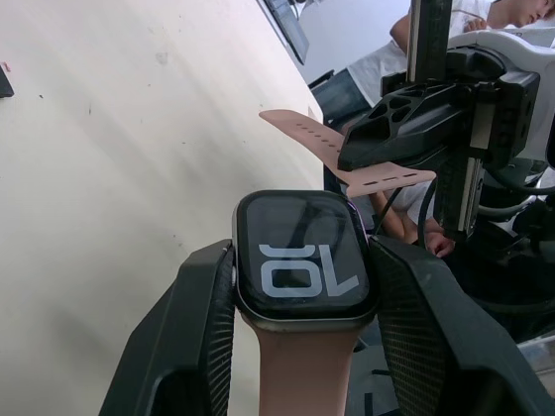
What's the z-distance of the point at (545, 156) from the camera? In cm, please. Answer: 16.9 cm.
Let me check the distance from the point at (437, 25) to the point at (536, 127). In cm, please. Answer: 6.2 cm.
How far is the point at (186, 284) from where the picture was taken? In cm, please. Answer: 7.5 cm.
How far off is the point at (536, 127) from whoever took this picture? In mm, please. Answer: 170 mm.
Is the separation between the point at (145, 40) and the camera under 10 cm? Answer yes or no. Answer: No.
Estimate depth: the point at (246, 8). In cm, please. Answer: 49.2 cm.
